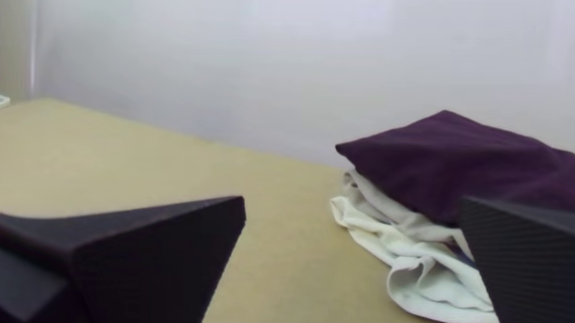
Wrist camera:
farther object (pixel (509, 98) | the dark purple cloth at (494, 165)): pixel (509, 98)
range to the desk at (304, 300): 0.28 meters
depth of pixel (280, 296): 0.28 meters
farthest of pixel (153, 70) and pixel (386, 194): pixel (153, 70)
